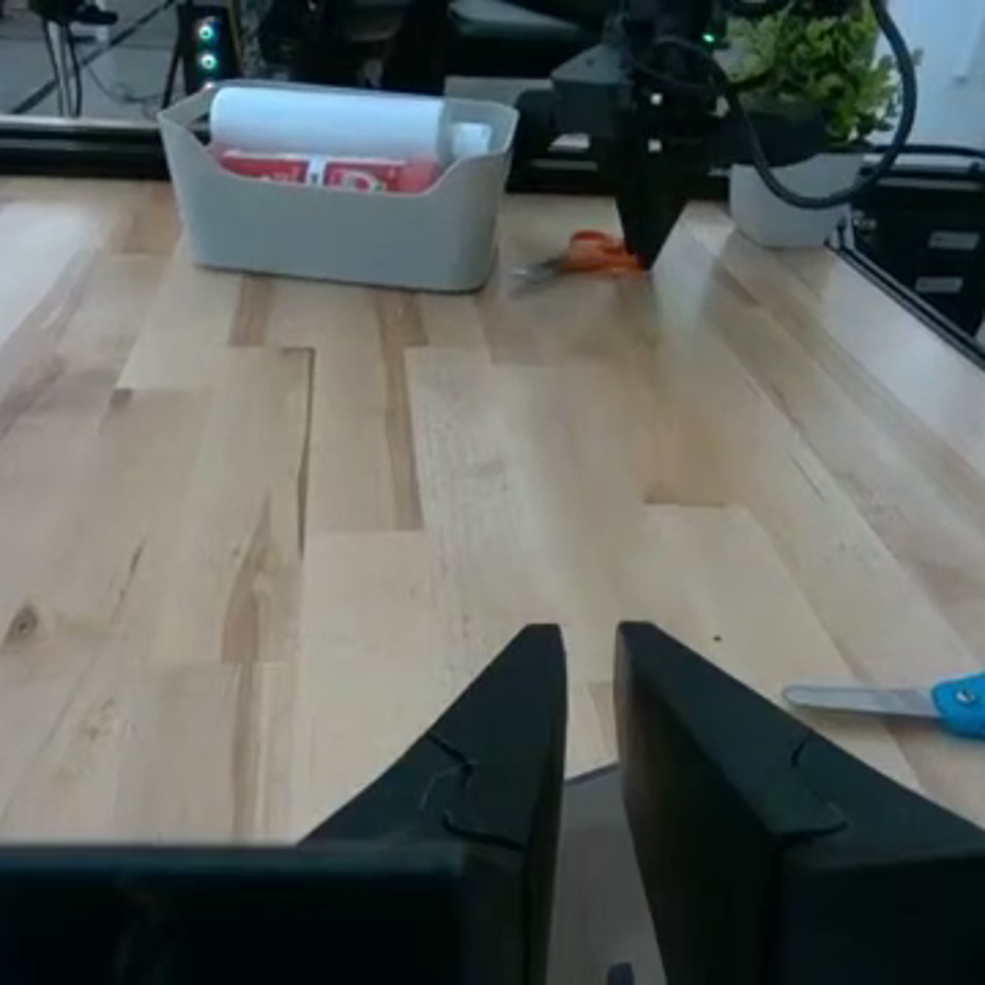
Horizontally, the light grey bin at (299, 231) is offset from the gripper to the left.
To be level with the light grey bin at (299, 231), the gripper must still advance 16.8in.
